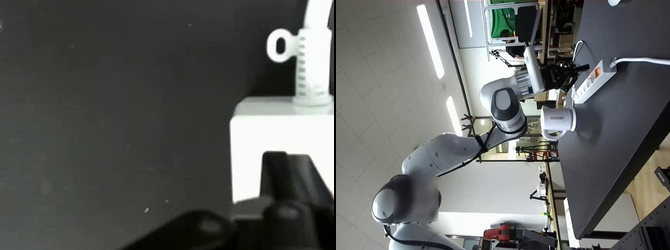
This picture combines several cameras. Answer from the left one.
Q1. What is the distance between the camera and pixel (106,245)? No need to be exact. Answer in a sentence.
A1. The range from the camera to pixel (106,245) is 28 centimeters.

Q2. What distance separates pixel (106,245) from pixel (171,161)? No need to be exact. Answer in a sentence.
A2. Pixel (106,245) and pixel (171,161) are 6 centimeters apart.

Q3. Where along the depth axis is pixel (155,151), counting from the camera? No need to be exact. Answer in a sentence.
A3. From where the picture was taken, pixel (155,151) is about 26 centimeters away.

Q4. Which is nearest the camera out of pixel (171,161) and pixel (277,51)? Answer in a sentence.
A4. Comparing pixel (171,161) with pixel (277,51), the nearer to the camera is pixel (277,51).

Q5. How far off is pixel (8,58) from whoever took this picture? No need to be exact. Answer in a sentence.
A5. Pixel (8,58) is at a depth of 27 centimeters.

